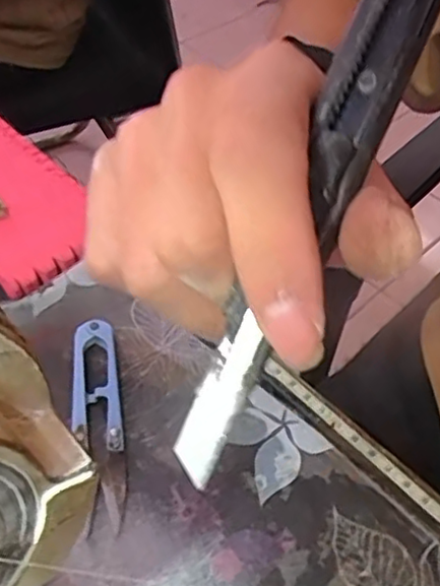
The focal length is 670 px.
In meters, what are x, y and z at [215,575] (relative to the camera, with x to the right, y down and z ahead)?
(-0.001, 0.113, 0.281)

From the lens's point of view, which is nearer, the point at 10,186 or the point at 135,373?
the point at 135,373

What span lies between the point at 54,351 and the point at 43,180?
118 millimetres

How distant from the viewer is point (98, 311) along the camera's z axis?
36.1 centimetres

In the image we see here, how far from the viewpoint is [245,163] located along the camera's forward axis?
0.131 meters

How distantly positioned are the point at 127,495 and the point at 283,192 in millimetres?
206

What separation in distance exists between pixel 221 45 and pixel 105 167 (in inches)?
66.33

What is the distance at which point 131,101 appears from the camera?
0.964 m

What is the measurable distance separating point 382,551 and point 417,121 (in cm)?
24.4

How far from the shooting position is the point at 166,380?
338mm

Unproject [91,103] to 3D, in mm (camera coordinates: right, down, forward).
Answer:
(-174, -259, 906)

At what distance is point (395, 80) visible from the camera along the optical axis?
14.6cm

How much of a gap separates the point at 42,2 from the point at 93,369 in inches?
23.21

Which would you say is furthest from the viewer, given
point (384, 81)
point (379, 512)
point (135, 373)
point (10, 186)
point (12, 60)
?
point (12, 60)

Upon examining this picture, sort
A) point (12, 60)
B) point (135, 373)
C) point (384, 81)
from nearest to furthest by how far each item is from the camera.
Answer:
point (384, 81) → point (135, 373) → point (12, 60)

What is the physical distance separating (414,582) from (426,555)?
1.3 centimetres

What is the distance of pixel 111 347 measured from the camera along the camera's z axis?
343mm

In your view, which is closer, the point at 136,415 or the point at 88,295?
the point at 136,415

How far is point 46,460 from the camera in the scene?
0.159 metres

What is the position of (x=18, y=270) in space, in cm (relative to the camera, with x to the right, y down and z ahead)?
(-10.6, -1.2, 36.0)

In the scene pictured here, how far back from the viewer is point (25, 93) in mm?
825

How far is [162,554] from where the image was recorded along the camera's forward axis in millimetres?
286

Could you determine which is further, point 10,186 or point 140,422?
point 10,186
